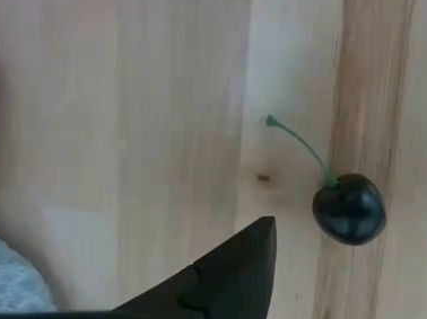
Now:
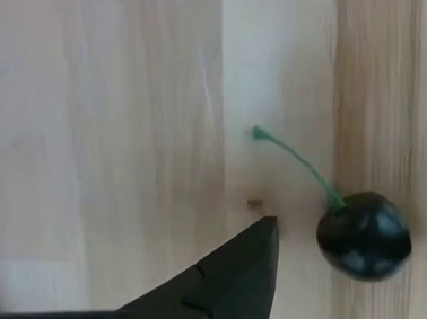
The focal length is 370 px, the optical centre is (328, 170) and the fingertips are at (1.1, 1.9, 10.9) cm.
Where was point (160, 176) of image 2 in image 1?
[187, 152]
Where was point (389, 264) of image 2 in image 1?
[368, 232]
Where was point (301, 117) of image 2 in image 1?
[307, 109]
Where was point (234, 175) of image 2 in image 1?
[248, 153]
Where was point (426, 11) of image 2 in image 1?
[413, 36]
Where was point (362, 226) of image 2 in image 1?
[349, 199]
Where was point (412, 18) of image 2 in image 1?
[402, 40]
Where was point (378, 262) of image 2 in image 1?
[360, 229]
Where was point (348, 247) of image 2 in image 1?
[337, 216]
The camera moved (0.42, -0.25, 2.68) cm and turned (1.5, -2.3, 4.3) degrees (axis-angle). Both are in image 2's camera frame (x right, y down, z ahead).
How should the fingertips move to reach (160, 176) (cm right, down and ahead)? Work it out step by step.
Match in image 1: (187, 152)
Lens distortion: small
With the camera's turn undone = (187, 152) rotated by (-1.5, 2.3, -4.3) degrees = (203, 172)
Shift in x = 203 - 160 = 43 px
Pixels from centre = 203 - 328 = -125 px
Depth = (focal length * move right - pixels from centre * move ahead) / shift = (370 * 0.42 - (-125) * 2.68) / 43 = (155.4 - (-335)) / 43 = 490.4 / 43 = 11.4 cm
Right of the camera = (x - centre x) * depth / focal length = (160 - 328) * 11.4 / 370 = -5.2 cm
Down from the camera = (y - centre y) * depth / focal length = (176 - 170) * 11.4 / 370 = 0.2 cm
Offset = (right, down, depth) - fingertips = (-5.2, 0.2, 11.4) - (1.1, 1.9, 10.9) = (-6.3, -1.7, 0.5) cm
If I closed now, would that point be between the fingertips? no
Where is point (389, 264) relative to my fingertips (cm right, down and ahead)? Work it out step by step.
Match in image 1: (368, 232)
Lens distortion: small
With the camera's turn undone = (368, 232) rotated by (-1.5, 2.3, -4.3) degrees = (388, 239)
Shift in y = 239 - 264 = -25 px
Pixels from centre = 239 - 170 = 69 px
Depth = (focal length * move down - pixels from centre * move ahead) / shift = (370 * (-0.25) - 69 * 2.68) / (-25) = (-92.5 - 184.92) / (-25) = -277.42 / (-25) = 11.1 cm
Right of the camera = (x - centre x) * depth / focal length = (389 - 328) * 11.1 / 370 = 1.8 cm
Down from the camera = (y - centre y) * depth / focal length = (264 - 170) * 11.1 / 370 = 2.8 cm
Offset = (right, down, depth) - fingertips = (1.8, 2.8, 11.1) - (1.1, 1.9, 10.9) = (0.7, 0.9, 0.2) cm
If I closed now, would that point be between the fingertips? yes
